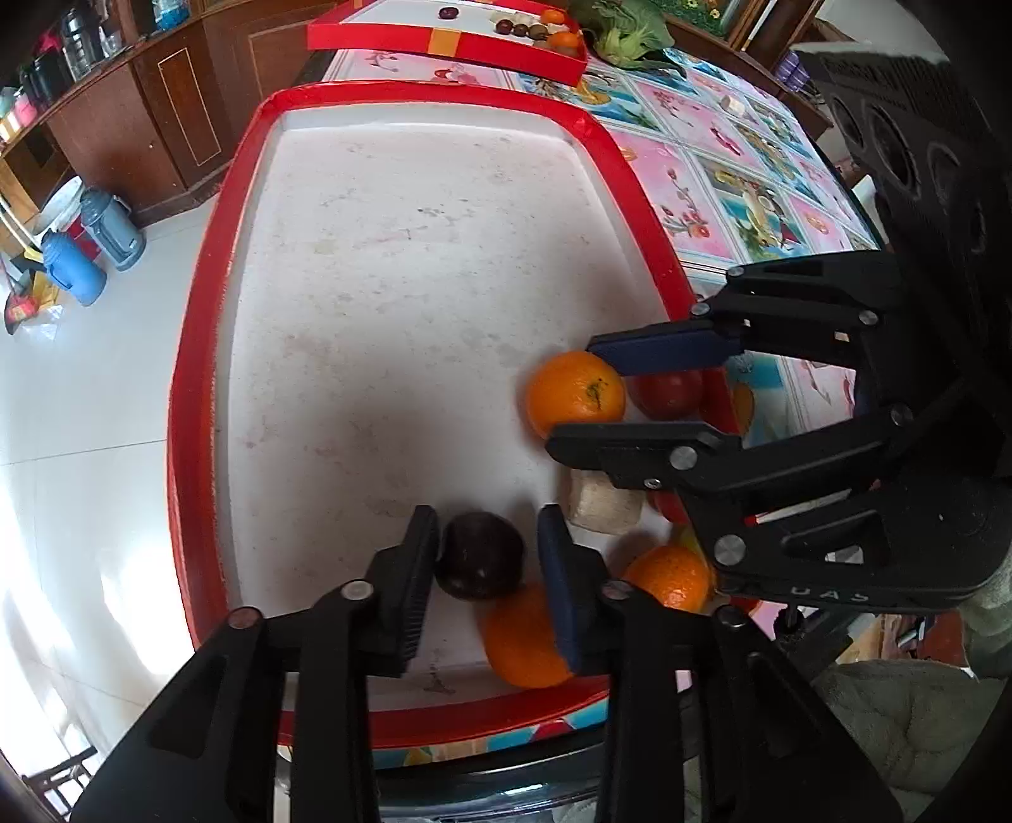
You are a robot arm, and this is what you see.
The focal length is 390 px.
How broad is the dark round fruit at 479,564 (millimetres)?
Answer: 23 millimetres
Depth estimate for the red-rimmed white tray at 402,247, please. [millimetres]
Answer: 158 millimetres
